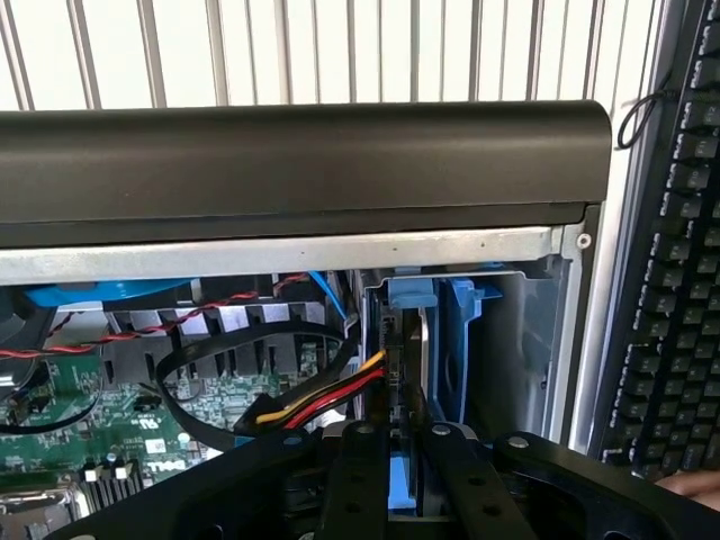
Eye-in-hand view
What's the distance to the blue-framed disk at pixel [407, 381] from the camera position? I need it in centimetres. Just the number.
17.0
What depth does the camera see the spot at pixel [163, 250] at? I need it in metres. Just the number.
0.133
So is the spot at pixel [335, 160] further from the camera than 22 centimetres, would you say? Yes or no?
No.
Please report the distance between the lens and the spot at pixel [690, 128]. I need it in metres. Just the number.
0.281
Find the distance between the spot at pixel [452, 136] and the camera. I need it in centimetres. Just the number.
13.2
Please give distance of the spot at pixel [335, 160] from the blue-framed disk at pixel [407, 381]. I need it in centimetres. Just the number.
8.9
